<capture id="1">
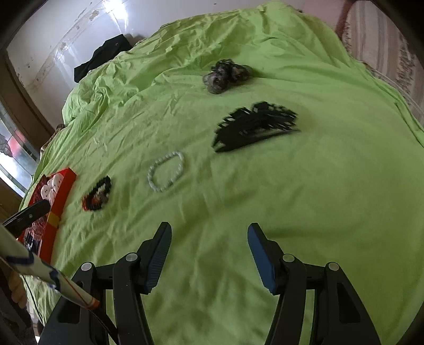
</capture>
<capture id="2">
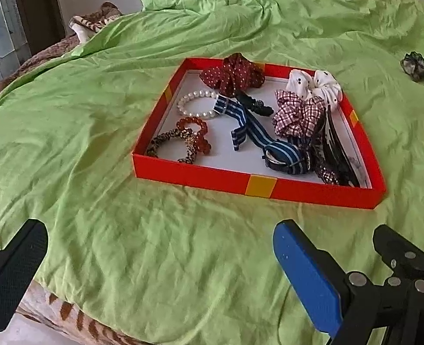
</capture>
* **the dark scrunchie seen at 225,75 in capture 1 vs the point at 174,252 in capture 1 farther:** dark scrunchie seen at 225,75 in capture 1
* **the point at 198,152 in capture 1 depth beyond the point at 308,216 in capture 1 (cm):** 8.8
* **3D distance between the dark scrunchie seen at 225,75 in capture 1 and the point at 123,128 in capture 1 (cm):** 25.1
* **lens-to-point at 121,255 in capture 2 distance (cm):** 20.4
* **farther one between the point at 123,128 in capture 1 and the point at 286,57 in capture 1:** point at 123,128 in capture 1
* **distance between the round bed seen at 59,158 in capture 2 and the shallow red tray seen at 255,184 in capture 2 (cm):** 21.7
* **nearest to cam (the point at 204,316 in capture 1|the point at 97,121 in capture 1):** point at 204,316 in capture 1
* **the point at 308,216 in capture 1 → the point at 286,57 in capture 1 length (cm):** 32.1
